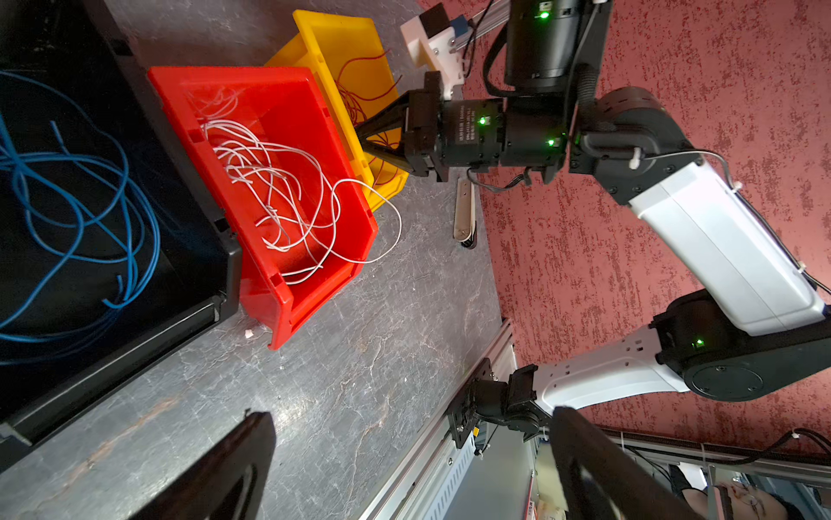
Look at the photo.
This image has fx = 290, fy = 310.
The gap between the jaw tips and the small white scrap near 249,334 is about 20.9 centimeters.
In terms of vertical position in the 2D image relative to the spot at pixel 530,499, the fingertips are further up.
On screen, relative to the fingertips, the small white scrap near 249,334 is higher.
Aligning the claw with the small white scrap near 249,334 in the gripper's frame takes 14.0 centimeters left and 7.9 centimeters down.
